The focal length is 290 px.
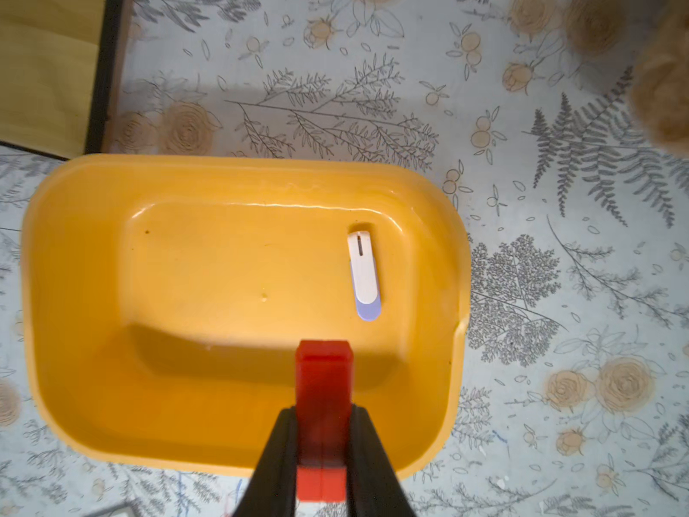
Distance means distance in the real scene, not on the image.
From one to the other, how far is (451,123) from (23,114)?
314 millimetres

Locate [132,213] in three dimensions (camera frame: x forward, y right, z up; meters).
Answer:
(0.208, -0.162, 0.032)

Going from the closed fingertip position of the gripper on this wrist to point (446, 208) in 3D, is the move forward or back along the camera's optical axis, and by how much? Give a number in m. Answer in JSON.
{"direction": "forward", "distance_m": 0.054}

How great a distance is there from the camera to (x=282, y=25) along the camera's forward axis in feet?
0.67

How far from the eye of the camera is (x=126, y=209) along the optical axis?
8.04 inches

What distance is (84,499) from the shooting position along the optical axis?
23.3cm

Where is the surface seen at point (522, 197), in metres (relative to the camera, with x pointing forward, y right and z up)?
(0.217, 0.125, 0.040)

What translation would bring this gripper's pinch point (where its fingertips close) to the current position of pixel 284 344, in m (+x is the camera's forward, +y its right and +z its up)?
(0.124, -0.040, -0.011)

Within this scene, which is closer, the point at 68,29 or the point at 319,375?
the point at 319,375

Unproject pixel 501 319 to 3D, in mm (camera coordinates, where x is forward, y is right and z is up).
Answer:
(224, 115, -42)

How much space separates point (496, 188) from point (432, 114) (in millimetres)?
67

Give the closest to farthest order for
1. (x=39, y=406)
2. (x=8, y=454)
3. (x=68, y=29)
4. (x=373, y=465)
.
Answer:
(x=373, y=465) < (x=39, y=406) < (x=68, y=29) < (x=8, y=454)

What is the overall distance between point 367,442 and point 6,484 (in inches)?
14.61

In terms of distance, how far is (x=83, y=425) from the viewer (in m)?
0.17

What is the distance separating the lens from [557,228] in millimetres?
219

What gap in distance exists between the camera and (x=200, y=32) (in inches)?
7.96

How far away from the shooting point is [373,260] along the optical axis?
0.690ft

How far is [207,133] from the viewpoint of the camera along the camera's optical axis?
0.21m

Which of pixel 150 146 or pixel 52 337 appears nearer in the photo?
pixel 52 337

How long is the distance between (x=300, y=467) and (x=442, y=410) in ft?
0.39

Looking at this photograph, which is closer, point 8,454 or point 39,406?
point 39,406

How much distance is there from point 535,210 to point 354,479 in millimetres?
217

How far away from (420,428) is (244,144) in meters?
0.21

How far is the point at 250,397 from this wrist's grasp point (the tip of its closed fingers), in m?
0.14

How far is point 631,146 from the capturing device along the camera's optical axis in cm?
21.5

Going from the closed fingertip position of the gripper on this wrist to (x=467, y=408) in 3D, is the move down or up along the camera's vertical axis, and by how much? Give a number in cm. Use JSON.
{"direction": "down", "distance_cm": 5.7}

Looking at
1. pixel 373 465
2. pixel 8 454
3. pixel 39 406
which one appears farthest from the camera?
pixel 8 454
